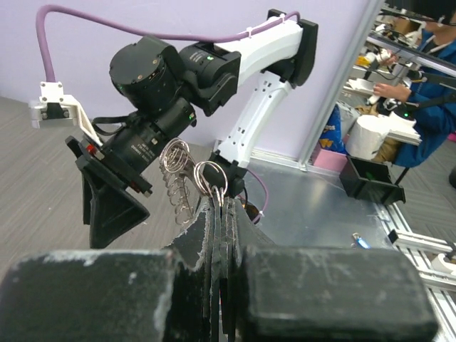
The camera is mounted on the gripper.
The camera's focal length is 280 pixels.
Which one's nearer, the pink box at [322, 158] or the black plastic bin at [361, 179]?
The black plastic bin
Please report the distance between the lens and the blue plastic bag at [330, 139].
865 mm
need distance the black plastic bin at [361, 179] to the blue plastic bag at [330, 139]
157 mm
